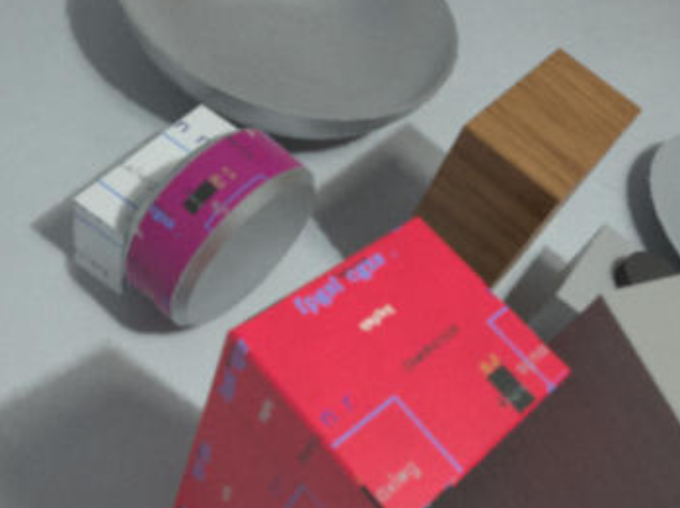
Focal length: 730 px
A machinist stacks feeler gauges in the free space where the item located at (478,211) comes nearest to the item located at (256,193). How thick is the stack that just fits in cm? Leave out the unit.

4.1

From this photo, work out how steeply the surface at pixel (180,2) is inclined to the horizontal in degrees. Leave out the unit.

35

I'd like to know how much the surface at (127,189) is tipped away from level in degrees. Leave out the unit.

0

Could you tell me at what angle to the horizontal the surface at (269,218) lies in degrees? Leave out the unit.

90

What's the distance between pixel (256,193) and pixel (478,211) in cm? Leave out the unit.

8.9

